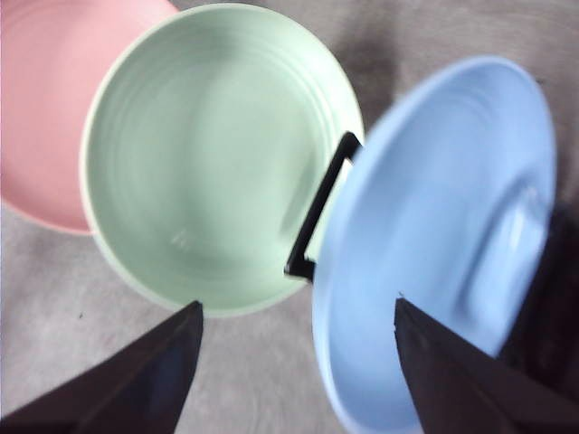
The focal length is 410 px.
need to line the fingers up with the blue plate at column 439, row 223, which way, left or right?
Right.
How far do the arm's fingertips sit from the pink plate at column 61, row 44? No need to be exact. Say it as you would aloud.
Thirty-one centimetres.
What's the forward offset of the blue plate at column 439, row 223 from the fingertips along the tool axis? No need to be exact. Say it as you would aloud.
Twelve centimetres.
